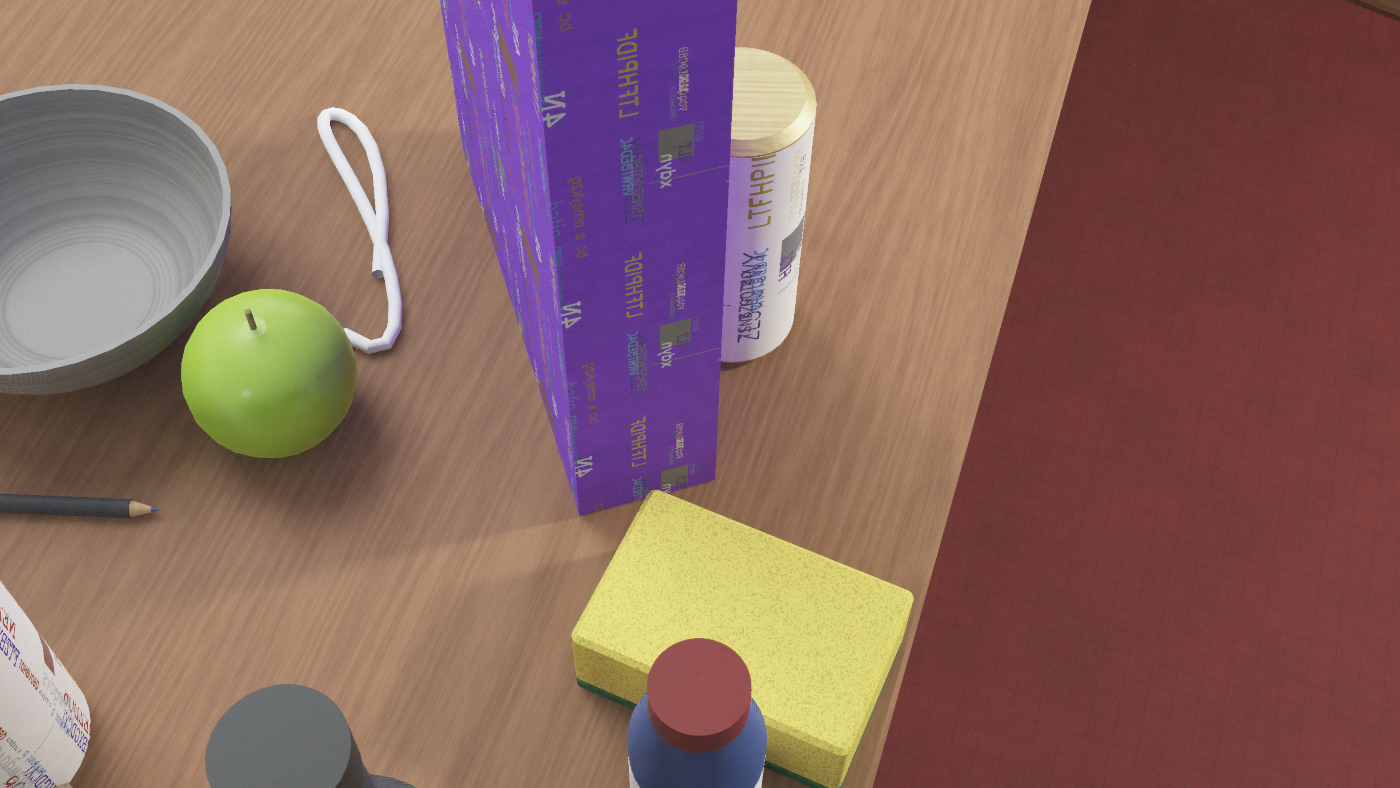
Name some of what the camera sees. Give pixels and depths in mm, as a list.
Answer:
- sponge (758,607): 571 mm

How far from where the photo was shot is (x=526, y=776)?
57.8cm

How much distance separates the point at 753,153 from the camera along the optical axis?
568 millimetres

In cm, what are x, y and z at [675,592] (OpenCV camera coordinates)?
(-0.9, 7.0, 57.4)

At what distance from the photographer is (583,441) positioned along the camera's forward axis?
23.33 inches

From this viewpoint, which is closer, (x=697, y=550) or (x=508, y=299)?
(x=697, y=550)

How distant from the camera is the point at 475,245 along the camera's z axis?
710 millimetres

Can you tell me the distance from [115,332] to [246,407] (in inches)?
4.25

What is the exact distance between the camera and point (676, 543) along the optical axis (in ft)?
1.92

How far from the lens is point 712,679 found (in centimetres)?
46.8

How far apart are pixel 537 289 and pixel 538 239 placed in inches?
1.75

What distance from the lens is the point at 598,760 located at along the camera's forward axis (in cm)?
58.2

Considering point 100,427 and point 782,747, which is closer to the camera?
point 782,747

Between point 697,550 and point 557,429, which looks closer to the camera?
point 697,550

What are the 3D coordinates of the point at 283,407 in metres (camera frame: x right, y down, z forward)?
(-0.155, 0.005, 0.607)

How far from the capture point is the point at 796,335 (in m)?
0.69

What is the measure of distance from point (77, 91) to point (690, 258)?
1.029ft

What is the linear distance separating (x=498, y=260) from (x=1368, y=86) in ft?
4.36
